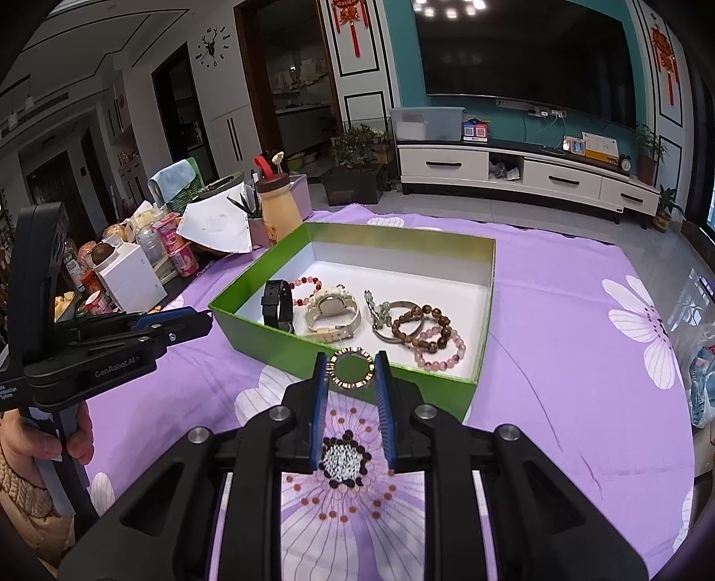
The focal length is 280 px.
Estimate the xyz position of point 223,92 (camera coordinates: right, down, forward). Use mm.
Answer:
(-1352, -2060, 2071)

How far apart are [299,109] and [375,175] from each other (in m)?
2.091

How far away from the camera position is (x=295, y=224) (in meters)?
0.479

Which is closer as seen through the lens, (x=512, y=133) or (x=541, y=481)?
(x=541, y=481)

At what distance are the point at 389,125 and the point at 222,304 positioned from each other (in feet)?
6.765

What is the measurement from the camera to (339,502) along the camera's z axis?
0.170 meters

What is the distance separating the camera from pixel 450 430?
0.065 meters

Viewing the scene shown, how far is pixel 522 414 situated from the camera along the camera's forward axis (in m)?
0.197

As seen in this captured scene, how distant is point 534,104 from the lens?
4.141 ft

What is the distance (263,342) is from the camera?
0.258 metres

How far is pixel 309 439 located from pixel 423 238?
31.0 centimetres

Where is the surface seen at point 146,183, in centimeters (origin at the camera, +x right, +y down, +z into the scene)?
(-277.2, -142.9, 269.7)

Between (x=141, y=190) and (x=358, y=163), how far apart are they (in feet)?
10.508

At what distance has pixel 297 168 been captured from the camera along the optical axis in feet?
10.264

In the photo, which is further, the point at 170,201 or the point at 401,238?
the point at 170,201

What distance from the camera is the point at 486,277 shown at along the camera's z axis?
328mm

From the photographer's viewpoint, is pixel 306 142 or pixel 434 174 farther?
pixel 306 142

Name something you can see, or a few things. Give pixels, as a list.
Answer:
- round gold-studded bracelet (351, 369)
